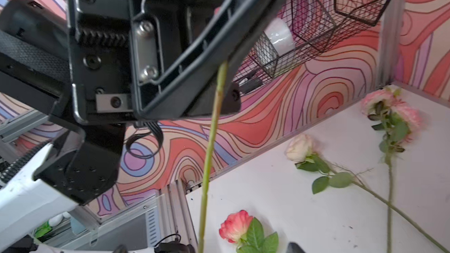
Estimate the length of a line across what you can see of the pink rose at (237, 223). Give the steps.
Actual size ≈ 7.5 cm
Endpoints: (225, 239), (247, 212)
Apparent size = sqrt((247 - 225)^2 + (239 - 212)^2) = 35 px
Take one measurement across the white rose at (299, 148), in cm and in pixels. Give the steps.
Actual size ≈ 7.5 cm
Endpoints: (289, 159), (310, 137)
Apparent size = sqrt((310 - 289)^2 + (159 - 137)^2) = 30 px
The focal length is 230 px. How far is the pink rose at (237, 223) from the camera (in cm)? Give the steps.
Distance = focal length * actual size / apparent size = 230 * 7.5 / 35 = 49.3 cm
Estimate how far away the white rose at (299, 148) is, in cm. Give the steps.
Distance = focal length * actual size / apparent size = 230 * 7.5 / 30 = 57.5 cm
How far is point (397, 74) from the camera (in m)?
0.720
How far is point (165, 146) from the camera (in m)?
0.650
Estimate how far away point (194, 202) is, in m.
0.643
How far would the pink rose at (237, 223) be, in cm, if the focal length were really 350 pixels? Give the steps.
Distance = focal length * actual size / apparent size = 350 * 7.5 / 35 = 75.0 cm
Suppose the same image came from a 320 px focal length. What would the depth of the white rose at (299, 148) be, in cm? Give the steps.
Distance = focal length * actual size / apparent size = 320 * 7.5 / 30 = 80.0 cm
